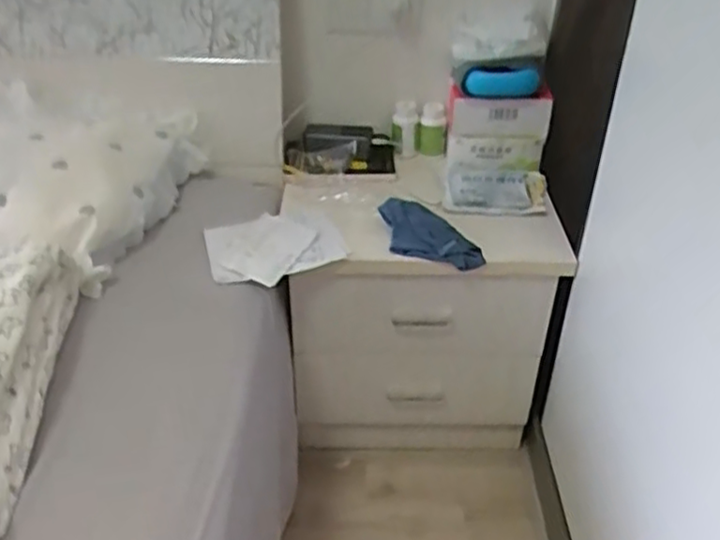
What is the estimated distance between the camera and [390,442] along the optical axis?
139.0cm

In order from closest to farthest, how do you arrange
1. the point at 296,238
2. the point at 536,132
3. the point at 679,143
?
1. the point at 679,143
2. the point at 296,238
3. the point at 536,132

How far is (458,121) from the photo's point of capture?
1294 millimetres

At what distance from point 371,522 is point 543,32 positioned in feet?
2.994

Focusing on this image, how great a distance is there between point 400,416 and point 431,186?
1.468ft

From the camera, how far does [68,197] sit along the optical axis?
1.004 metres

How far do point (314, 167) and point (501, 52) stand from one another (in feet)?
1.276

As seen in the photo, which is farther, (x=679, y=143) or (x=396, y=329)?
(x=396, y=329)

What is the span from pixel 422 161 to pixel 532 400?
1.642 feet

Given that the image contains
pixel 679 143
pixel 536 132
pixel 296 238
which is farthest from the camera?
pixel 536 132

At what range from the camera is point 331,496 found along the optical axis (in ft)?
4.291

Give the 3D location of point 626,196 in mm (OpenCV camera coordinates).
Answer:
(400, -110, 1067)

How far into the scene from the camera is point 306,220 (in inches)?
47.18

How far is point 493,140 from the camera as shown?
51.25 inches

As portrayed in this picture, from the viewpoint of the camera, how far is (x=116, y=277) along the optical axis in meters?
1.028

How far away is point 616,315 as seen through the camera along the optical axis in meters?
1.187

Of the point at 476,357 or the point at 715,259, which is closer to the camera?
the point at 715,259

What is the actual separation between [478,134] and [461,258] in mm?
289

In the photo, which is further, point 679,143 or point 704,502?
point 704,502

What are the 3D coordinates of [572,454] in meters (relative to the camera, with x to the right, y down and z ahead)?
(0.385, 0.334, 1.289)

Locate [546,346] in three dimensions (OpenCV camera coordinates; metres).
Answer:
(0.322, 0.132, 1.229)

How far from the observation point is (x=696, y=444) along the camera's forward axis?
1.201 m

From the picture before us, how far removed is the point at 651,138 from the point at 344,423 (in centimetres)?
74.5
